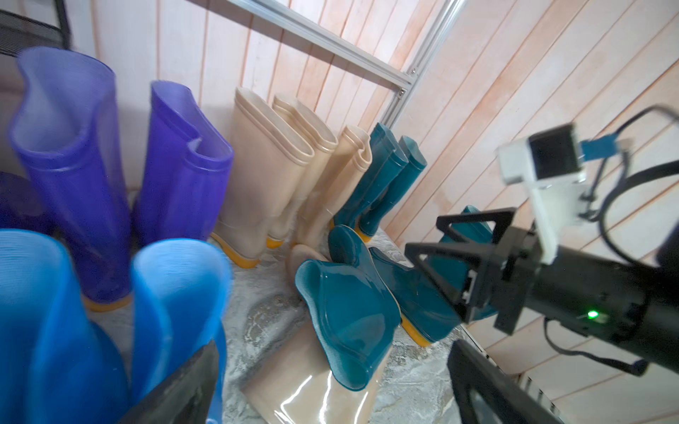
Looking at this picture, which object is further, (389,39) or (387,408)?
(389,39)

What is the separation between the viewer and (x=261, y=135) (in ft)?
1.09

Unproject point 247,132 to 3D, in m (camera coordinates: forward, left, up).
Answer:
(0.348, 0.126, 0.116)

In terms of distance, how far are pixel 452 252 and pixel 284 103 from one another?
0.35 metres

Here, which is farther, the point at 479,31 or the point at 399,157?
the point at 479,31

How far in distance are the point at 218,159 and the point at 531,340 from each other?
76.5cm

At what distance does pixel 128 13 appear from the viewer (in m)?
0.35

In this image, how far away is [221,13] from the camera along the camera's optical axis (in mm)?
404

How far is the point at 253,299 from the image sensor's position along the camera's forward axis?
42.2 cm

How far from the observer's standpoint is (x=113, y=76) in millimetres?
239

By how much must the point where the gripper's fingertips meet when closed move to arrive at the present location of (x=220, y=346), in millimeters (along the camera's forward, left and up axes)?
(128, 106, -63)

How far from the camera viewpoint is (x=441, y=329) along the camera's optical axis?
47.1cm

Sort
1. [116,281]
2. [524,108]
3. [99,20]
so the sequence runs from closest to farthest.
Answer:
[116,281] → [99,20] → [524,108]

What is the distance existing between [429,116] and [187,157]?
0.68 meters

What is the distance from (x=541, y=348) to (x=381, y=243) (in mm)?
443

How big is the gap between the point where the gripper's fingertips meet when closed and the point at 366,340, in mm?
247

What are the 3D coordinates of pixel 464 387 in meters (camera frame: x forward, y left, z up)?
(0.084, -0.046, -0.057)

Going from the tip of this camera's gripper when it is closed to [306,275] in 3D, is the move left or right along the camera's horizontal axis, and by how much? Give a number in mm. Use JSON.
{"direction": "left", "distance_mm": 35}

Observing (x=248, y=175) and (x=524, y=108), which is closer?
(x=248, y=175)

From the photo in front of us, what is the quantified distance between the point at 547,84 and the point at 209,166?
2.286 ft

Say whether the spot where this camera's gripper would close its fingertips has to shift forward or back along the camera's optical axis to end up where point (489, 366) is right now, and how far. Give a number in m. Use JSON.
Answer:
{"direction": "back", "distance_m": 0.021}

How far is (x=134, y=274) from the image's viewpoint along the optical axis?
0.380ft

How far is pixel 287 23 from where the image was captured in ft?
1.43

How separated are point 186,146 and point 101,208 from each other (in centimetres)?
9.1

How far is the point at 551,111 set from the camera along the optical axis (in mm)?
522

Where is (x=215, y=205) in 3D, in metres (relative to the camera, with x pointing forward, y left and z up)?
(0.264, 0.131, 0.011)

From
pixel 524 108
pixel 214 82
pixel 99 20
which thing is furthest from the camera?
pixel 524 108
